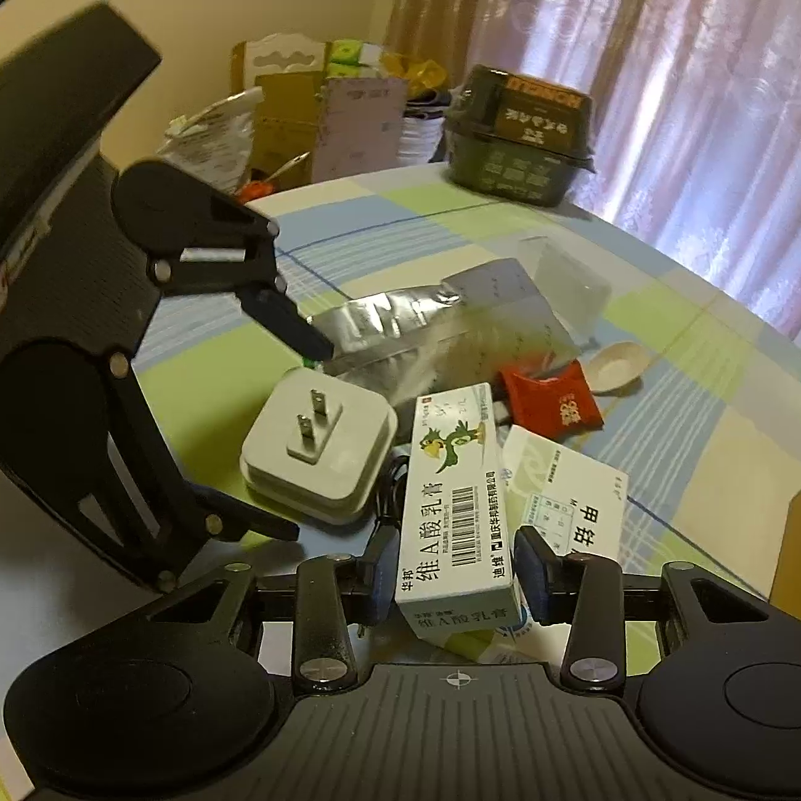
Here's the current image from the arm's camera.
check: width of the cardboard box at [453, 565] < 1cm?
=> no
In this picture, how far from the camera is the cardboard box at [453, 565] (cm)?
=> From where the picture was taken, the cardboard box at [453, 565] is about 12.0cm away.
